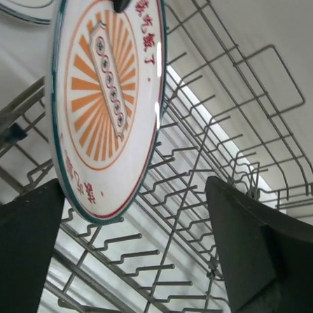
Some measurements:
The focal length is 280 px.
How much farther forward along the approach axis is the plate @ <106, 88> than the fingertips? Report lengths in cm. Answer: Roughly 8cm.
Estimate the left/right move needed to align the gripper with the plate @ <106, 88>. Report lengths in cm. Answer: Left by 2cm.
